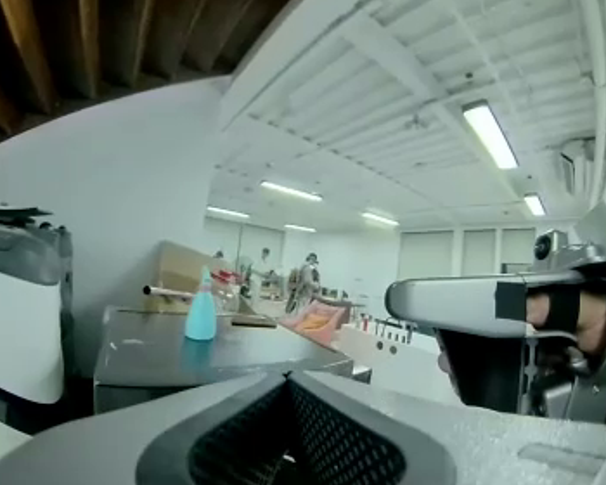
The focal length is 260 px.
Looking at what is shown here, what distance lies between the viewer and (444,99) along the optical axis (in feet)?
5.717

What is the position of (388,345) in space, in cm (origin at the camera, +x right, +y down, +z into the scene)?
(107.5, 128.7, 307.6)

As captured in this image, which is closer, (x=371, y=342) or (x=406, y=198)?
(x=371, y=342)

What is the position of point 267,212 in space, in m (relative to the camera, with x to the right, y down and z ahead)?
(-0.709, -0.608, 5.133)

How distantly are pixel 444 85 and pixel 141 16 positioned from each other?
7.163 feet

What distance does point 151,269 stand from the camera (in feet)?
5.494

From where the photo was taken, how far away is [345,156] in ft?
11.392

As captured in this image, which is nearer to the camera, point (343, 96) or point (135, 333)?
point (135, 333)

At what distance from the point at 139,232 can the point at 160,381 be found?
1.535m

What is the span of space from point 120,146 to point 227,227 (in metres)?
3.995

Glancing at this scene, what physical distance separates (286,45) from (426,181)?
317.9 cm

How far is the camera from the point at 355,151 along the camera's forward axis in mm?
3316

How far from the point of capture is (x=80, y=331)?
132.9 centimetres

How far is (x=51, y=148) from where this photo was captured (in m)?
1.166

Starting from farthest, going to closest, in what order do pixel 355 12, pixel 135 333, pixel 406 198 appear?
pixel 406 198 > pixel 355 12 > pixel 135 333

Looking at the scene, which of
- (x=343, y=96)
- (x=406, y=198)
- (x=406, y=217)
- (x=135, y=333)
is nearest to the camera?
(x=135, y=333)

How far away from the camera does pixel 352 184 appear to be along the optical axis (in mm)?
4419

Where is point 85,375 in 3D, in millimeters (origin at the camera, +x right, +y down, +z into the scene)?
(-1462, 921, 1332)

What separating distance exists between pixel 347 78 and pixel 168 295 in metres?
2.118

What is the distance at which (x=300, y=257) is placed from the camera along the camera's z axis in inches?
219.32

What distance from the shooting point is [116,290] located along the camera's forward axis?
1.505m

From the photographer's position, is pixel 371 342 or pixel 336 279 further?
pixel 336 279

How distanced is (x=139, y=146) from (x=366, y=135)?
2376mm
